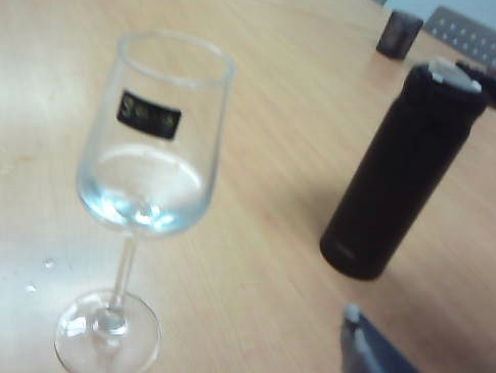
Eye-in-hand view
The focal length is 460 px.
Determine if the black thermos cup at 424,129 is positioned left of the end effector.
no
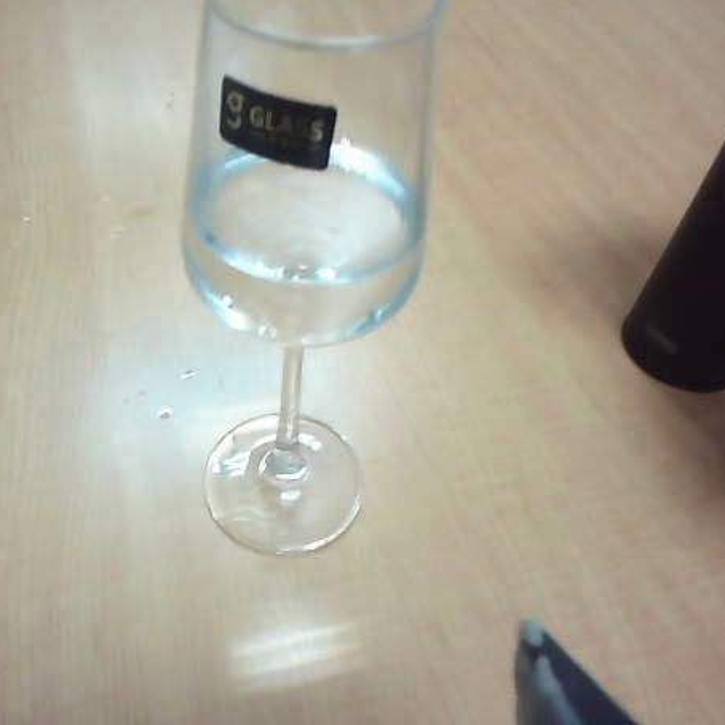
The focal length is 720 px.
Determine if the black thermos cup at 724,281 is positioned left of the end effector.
no
